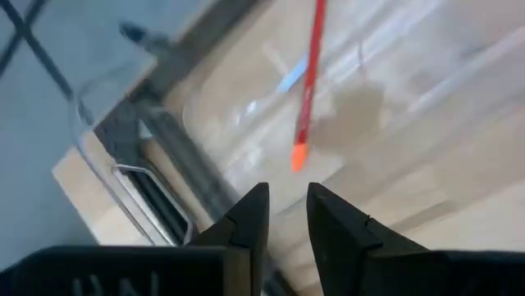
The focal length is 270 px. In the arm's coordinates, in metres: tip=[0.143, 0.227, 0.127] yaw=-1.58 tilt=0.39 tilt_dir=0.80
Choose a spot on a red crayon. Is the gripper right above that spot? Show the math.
Red crayon: pixel (308, 82)
Going straight down, the gripper lands at: (319, 159)
Offset right in the picture ≈ -0.009 m
Offset up in the picture ≈ 0.067 m
Picture right, in the arm's axes = (cos(yaw), sin(yaw)) = (cos(-1.58), sin(-1.58)) = (-0.009, -1.000)
Picture up, in the arm's axes = (-sin(yaw), cos(yaw)) = (1.000, -0.009)
Move = offset right · picture right + offset up · picture up = -0.009 · (-0.009, -1.000) + 0.067 · (1.000, -0.009) = (0.067, 0.008) m
New position = tip + move = (0.143, 0.227) + (0.067, 0.008) = (0.210, 0.235) m
Distance to move = √(0.067² + 0.008²) = 0.067 m
Lined up (within 0.02 m)? 0.067 ≥ 0.02, so no
